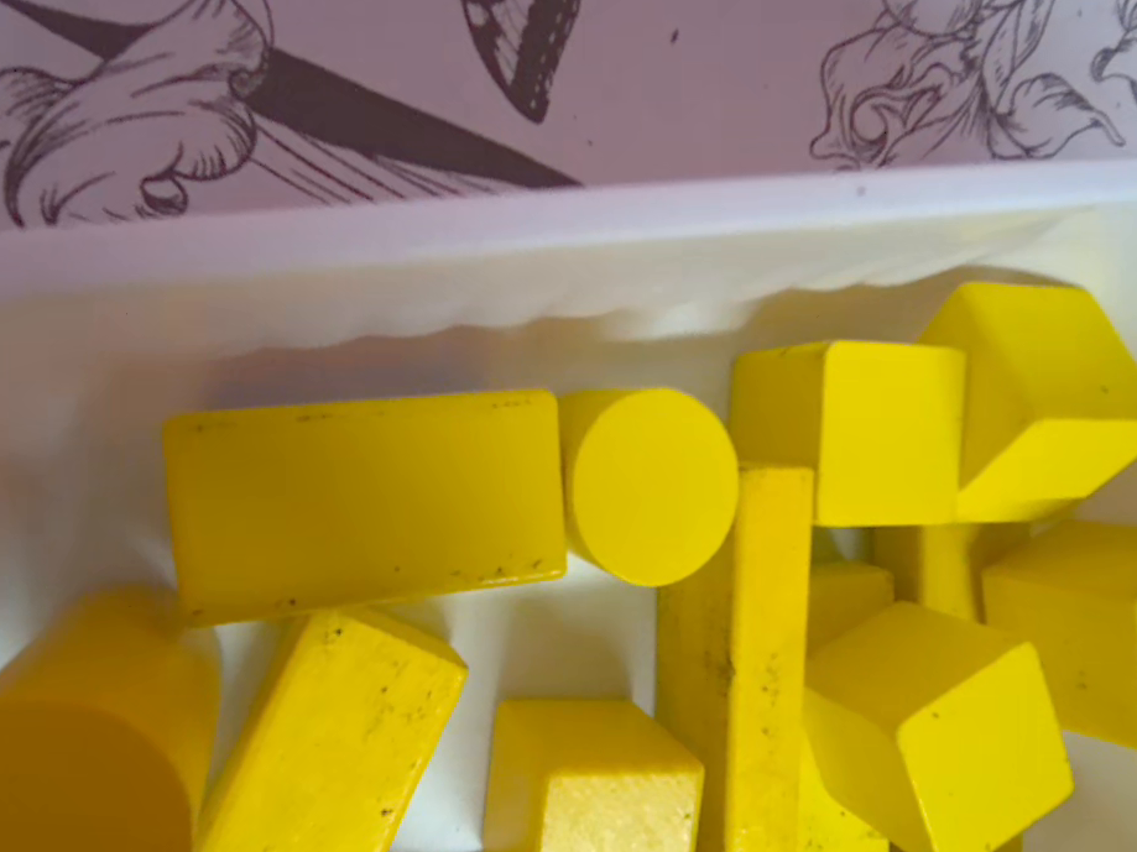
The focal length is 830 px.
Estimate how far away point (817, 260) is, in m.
0.12
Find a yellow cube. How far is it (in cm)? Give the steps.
Location: (1120, 596)
Endpoints: (1107, 524), (1107, 740)
Apparent size = 740 - 524 = 216 px
Actual size ≈ 3.9 cm
Depth = focal length × actual size / apparent size = 830 × 3.9 / 216 = 15.0 cm
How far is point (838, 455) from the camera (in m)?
0.14
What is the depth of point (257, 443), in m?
0.12
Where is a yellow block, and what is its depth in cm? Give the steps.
Location: (402, 498)
Endpoints: (169, 521), (560, 491)
Apparent size = √((560 - 169)² + (521 - 491)²) = 392 px
Actual size ≈ 5.6 cm
Depth = focal length × actual size / apparent size = 830 × 5.6 / 392 = 11.9 cm
